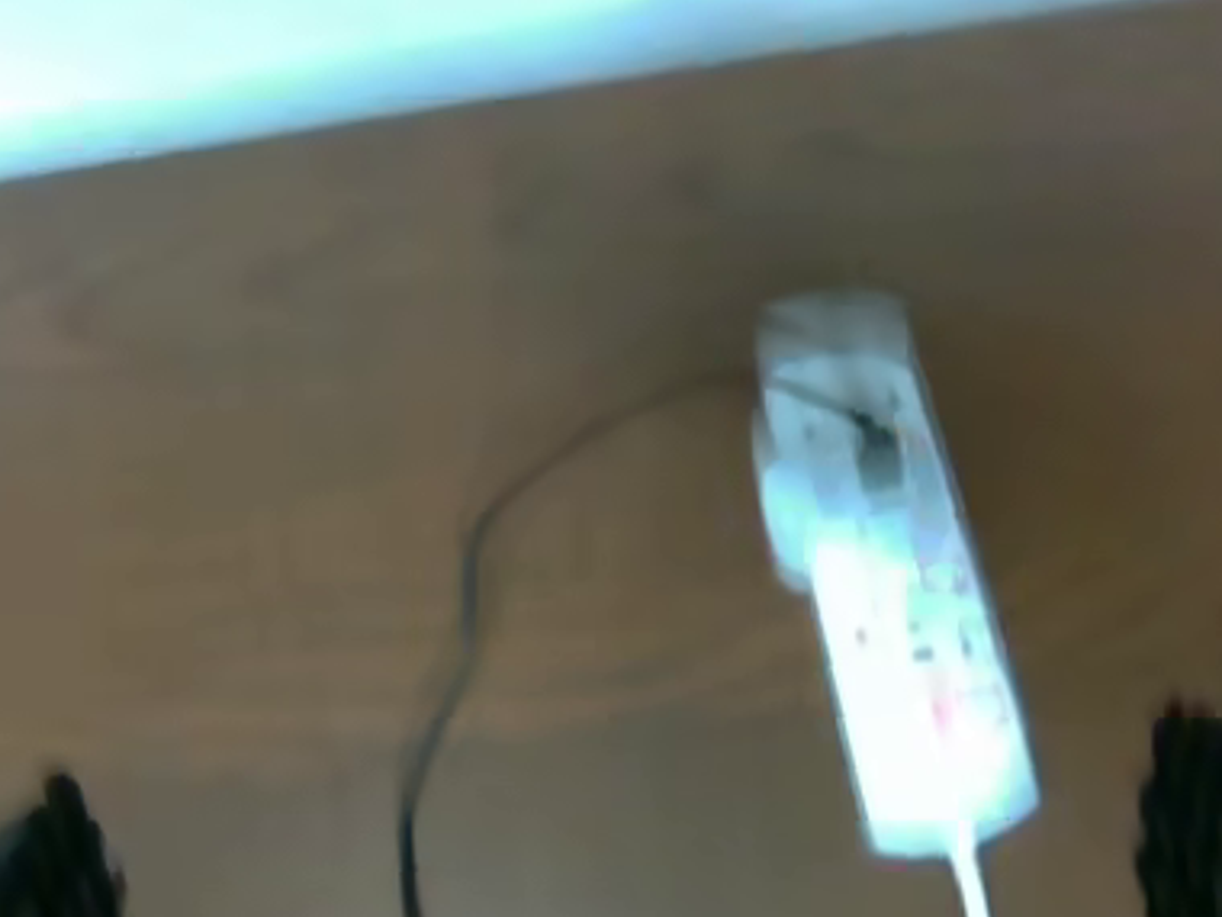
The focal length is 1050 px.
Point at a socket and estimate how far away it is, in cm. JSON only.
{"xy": [908, 619], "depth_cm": 40.7}
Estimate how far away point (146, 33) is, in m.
0.522
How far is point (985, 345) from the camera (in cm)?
48.4
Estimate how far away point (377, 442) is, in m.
0.497
